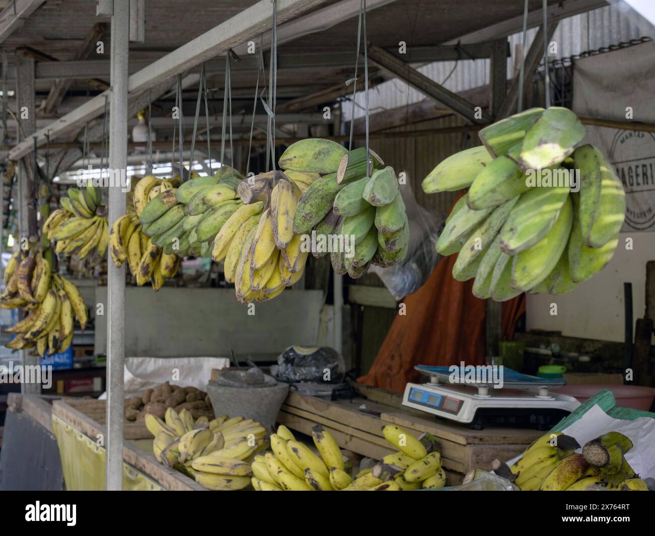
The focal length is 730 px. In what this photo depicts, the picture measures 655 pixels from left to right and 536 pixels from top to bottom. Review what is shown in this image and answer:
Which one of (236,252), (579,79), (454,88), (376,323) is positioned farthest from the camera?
(376,323)

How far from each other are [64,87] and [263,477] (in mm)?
4029

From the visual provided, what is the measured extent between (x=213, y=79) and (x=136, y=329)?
2.83 m

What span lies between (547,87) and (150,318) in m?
6.35

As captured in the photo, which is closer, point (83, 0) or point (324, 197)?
point (324, 197)

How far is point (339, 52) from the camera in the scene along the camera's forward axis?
14.8 ft

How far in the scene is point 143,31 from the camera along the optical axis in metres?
2.79

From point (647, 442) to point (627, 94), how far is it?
2.91m

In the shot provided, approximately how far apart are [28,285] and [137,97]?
1187mm

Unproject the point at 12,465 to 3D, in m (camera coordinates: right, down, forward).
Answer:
(-2.01, 1.26, 4.63)

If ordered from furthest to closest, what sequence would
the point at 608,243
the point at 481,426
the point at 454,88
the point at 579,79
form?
the point at 454,88, the point at 579,79, the point at 481,426, the point at 608,243

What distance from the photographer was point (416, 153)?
22.7ft

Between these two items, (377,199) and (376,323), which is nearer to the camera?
(377,199)

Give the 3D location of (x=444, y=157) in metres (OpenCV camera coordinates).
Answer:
(1.02, -0.96, 6.29)

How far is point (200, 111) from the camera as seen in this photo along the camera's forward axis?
244 inches

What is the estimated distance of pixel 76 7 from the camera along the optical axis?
3744 mm

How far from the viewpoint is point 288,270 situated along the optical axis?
1703mm

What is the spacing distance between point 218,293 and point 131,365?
1.79 m

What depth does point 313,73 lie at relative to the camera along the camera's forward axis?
5.54 metres

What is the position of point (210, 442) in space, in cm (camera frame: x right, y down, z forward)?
(-47, 70, 290)

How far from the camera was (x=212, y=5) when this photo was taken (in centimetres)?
367

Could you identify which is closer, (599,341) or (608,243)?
(608,243)

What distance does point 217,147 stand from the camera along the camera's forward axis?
718 cm
